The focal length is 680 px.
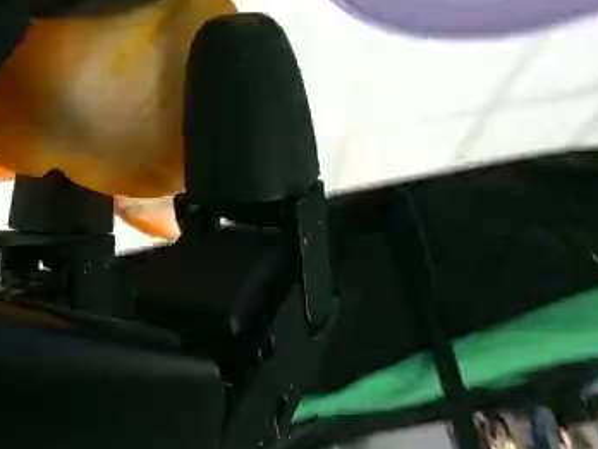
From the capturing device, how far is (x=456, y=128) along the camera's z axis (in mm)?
397

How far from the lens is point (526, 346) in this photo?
2.654 feet

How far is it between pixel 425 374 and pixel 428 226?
0.169 metres

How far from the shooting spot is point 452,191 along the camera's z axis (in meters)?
0.775

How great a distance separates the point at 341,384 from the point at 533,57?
0.499m

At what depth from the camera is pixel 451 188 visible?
0.774 meters

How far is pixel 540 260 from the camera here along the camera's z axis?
0.788 metres

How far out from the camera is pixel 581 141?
0.473 meters

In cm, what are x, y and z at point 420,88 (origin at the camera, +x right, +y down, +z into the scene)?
(6.0, -6.8, 34.2)

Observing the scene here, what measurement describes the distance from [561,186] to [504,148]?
0.387 metres

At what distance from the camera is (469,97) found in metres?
0.365

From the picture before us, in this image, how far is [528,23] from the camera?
24.8 centimetres

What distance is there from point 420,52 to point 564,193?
21.80 inches

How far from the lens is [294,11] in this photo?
0.255m

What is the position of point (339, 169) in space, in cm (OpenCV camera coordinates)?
(2.4, -3.4, 41.2)

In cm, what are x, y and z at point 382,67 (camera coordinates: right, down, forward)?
(3.8, -7.2, 31.2)
